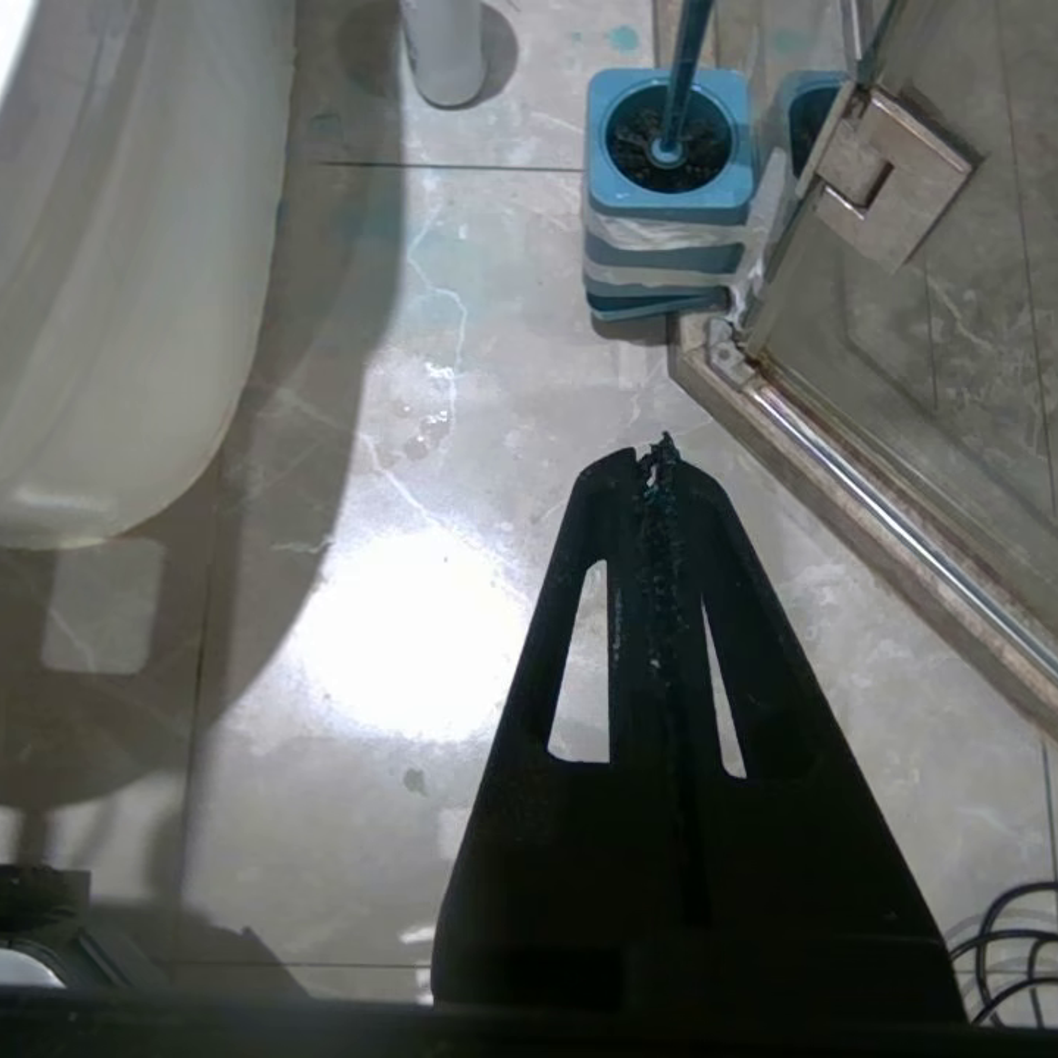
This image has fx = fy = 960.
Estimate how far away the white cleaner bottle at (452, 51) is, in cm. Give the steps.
Physical size ≈ 5.7 cm
Edges: (408, 54), (482, 50)
Apparent size = √((482 − 408)² + (54 − 50)²) = 74 px
Distance from the camera = focal length × physical size ÷ apparent size = 960 × 5.7 ÷ 74 = 73.9 cm
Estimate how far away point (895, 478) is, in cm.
61.4
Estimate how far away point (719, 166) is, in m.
0.58
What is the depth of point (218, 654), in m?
0.66
